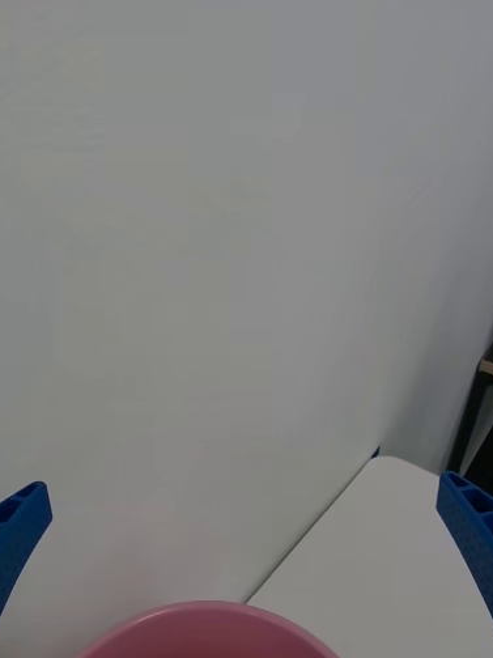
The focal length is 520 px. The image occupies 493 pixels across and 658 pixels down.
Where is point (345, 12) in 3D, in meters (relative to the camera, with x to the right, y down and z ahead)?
(0.065, -0.207, 0.341)

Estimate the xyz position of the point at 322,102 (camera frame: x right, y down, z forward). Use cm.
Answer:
(5.1, -15.2, 35.0)

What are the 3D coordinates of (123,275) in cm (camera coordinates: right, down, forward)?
(-6.1, -2.6, 25.6)

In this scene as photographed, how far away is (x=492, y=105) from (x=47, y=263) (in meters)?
0.645

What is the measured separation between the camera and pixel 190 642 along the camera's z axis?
0.880 feet

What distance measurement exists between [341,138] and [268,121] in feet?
0.315

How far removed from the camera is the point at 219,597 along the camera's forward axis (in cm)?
46.0

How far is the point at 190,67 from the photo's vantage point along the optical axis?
25.1 centimetres

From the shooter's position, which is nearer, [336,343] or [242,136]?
[242,136]

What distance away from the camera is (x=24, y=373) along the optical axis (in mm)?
227

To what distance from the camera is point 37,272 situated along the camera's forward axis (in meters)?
0.219

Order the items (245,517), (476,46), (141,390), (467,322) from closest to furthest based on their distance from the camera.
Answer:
(141,390) < (245,517) < (476,46) < (467,322)

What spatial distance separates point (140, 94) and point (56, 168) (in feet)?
0.177

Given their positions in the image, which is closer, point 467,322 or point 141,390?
point 141,390

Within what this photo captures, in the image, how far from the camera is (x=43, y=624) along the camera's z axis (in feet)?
0.928

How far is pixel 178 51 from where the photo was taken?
0.796 feet

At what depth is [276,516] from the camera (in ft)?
1.663

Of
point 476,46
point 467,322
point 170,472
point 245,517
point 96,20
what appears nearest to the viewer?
point 96,20

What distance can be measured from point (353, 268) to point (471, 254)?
1.431 feet

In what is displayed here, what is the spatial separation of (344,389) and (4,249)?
1.328 ft

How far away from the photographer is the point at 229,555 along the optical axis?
1.472ft

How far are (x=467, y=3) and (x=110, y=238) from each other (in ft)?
1.513
